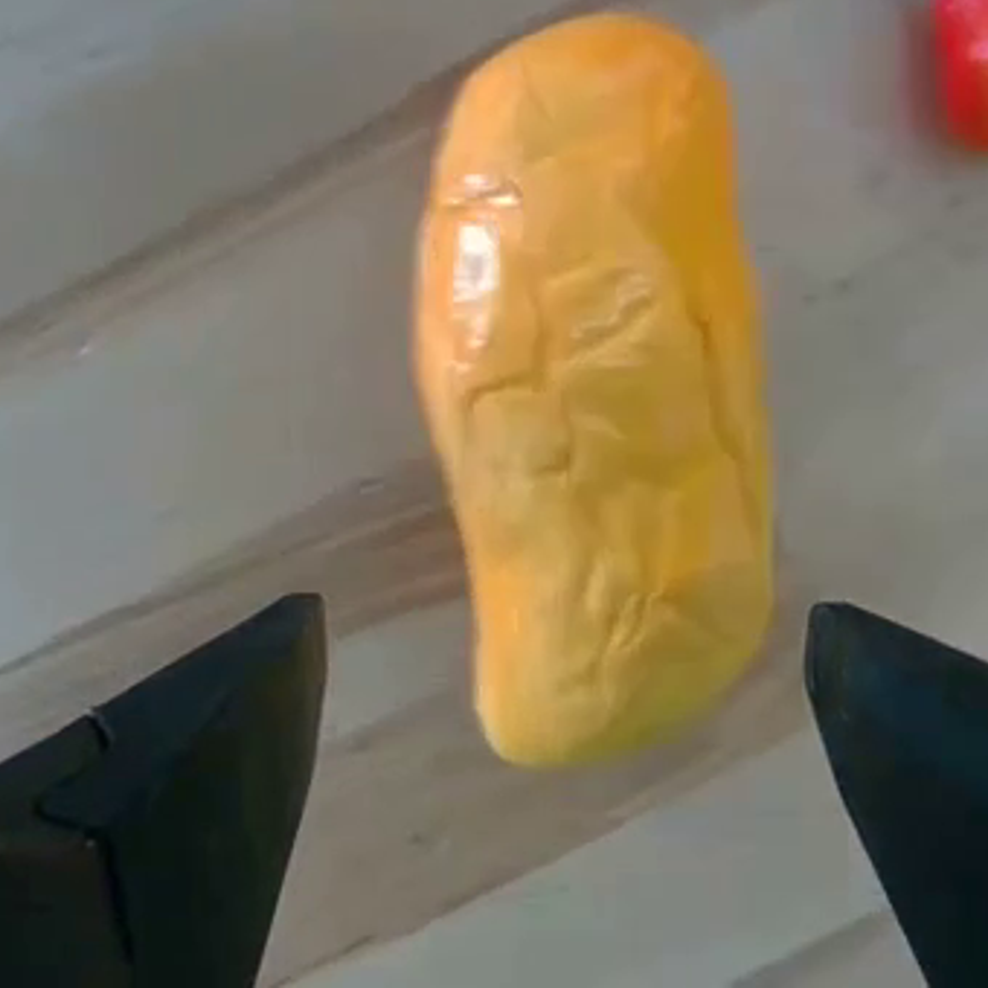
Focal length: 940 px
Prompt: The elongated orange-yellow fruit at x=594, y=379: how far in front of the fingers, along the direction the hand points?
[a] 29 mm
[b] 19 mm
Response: a

